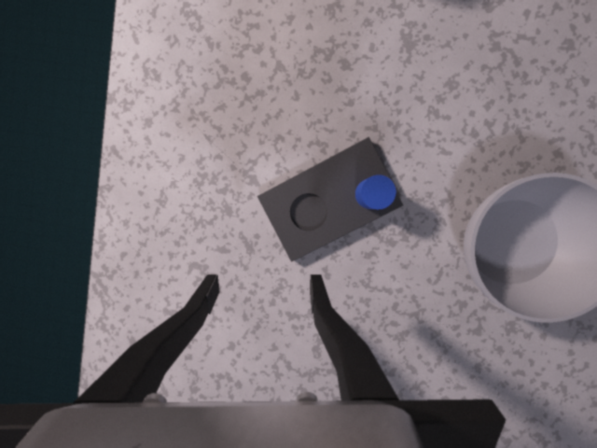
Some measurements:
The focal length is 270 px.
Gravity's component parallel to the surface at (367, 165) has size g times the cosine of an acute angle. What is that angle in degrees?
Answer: about 90°
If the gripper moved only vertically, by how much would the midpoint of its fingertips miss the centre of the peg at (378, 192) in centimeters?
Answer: about 7.4cm
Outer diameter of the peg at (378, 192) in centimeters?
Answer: about 1.9cm
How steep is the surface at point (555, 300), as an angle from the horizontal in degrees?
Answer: about 68°
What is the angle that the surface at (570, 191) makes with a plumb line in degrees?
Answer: about 20°
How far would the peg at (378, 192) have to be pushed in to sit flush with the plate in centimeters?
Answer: about 2.3cm
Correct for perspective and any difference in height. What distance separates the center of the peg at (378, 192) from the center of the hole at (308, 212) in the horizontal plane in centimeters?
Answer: about 4.1cm
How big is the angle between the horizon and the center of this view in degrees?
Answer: about 85°
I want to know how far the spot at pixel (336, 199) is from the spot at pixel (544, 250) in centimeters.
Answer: about 13.5cm
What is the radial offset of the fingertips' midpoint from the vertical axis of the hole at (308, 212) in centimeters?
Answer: about 3.8cm
